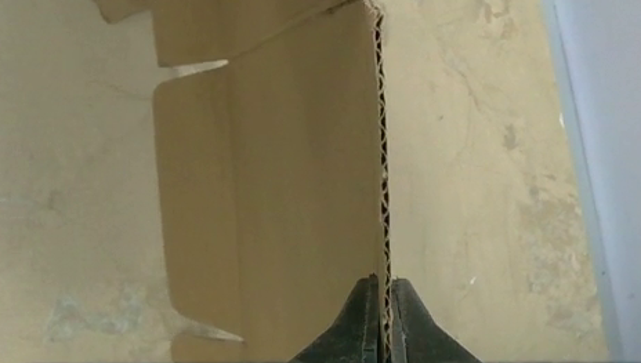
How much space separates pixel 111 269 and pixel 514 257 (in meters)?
0.339

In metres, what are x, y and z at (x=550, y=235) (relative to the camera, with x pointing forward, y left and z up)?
(0.557, -0.222, -0.052)

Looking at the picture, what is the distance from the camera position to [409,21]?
0.509m

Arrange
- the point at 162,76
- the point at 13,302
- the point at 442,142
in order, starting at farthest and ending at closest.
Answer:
the point at 442,142 → the point at 162,76 → the point at 13,302

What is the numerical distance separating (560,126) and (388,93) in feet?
0.629

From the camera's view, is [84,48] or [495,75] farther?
[495,75]

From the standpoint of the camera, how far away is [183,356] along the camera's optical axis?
1.402 feet

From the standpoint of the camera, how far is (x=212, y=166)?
41.5cm

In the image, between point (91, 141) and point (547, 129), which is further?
point (547, 129)

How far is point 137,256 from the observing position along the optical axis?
1.389 feet

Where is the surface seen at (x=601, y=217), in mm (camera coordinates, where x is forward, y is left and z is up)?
(585, -288, -37)

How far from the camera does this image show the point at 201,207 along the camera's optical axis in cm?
41.8

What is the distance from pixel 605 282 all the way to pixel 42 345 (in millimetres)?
499

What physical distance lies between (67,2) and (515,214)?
400mm

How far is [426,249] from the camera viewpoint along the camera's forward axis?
1.657 ft

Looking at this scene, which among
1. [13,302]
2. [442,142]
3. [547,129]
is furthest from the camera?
[547,129]

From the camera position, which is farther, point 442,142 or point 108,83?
point 442,142

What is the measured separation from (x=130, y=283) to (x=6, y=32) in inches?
7.04

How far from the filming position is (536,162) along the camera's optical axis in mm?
555

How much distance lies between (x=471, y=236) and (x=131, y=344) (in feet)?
0.934

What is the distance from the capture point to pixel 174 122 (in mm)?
425

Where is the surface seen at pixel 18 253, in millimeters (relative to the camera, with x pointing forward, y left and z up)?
(399, 186, -45)

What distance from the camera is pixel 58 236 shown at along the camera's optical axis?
1.335 ft
